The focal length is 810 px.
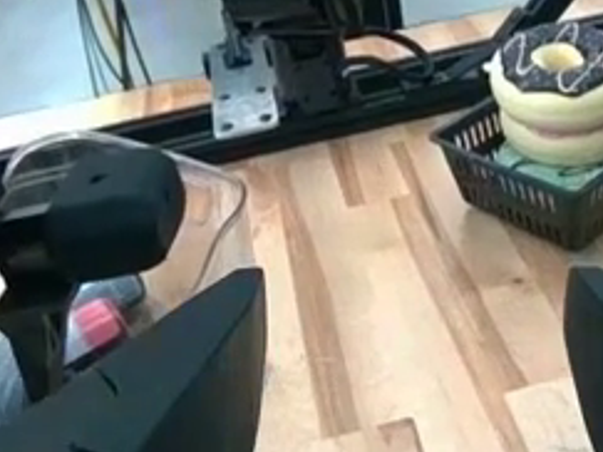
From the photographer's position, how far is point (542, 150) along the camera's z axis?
45.6 cm

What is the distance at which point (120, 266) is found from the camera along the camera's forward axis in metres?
0.295

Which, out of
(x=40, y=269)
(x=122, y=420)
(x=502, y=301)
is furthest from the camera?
(x=502, y=301)

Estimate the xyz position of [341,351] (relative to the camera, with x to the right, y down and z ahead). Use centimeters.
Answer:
(2.2, 6.5, 42.9)

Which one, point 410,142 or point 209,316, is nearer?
point 209,316

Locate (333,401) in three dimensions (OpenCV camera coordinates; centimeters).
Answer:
(1.7, 8.5, 40.3)

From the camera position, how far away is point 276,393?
41.4 cm

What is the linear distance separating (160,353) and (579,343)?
5.3 centimetres

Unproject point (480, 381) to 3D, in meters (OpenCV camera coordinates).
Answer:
(0.087, 0.075, 0.393)

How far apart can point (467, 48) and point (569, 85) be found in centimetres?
23.0

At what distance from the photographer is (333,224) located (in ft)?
1.716

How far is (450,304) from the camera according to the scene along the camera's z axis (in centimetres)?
44.0

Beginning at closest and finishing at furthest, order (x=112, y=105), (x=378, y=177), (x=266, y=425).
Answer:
(x=266, y=425), (x=378, y=177), (x=112, y=105)

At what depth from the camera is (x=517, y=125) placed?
0.465 metres

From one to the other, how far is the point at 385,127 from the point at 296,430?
0.286 meters

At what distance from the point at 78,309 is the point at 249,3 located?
0.241 meters

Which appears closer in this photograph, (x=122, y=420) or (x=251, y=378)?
(x=122, y=420)

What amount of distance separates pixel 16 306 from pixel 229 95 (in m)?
0.366

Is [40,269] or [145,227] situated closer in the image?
[145,227]

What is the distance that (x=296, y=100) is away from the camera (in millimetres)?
610

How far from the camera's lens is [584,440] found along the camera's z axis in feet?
1.161

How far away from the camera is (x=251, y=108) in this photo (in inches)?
24.73

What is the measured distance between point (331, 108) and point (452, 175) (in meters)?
0.149
